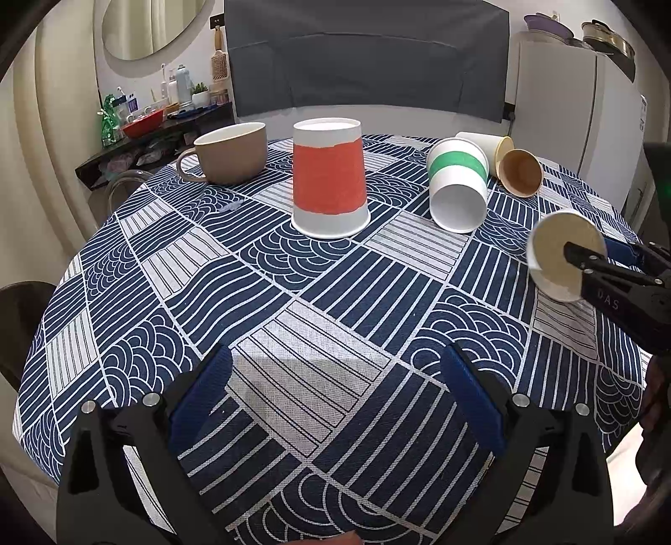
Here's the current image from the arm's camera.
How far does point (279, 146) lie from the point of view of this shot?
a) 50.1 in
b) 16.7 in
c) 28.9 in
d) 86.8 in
b) 16.7 in
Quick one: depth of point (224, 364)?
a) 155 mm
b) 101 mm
b) 101 mm
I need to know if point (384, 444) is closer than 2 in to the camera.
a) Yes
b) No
b) No
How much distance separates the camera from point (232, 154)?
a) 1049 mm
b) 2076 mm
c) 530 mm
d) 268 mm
d) 268 mm
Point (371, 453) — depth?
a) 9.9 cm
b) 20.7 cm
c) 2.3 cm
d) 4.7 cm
a) 9.9 cm
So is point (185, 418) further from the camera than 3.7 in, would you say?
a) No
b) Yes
a) No
